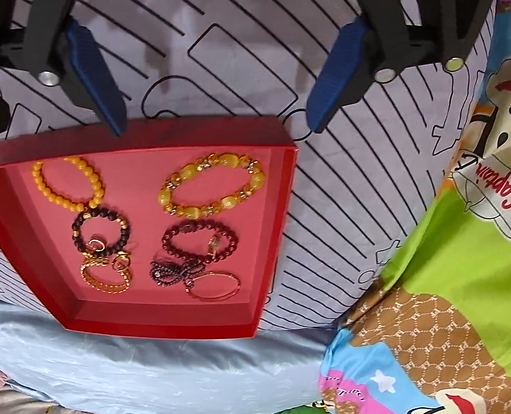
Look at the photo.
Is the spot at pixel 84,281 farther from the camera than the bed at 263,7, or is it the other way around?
the spot at pixel 84,281
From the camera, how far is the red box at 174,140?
14.2 centimetres
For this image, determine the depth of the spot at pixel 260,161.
20.2 centimetres
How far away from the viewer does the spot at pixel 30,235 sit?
20.5 centimetres
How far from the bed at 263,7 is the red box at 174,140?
10.1 centimetres
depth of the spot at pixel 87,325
26.9 centimetres
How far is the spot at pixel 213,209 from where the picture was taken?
22.1 centimetres
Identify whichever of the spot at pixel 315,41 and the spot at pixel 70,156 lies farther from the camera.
the spot at pixel 315,41
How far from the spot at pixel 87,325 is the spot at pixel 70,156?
25.2 centimetres
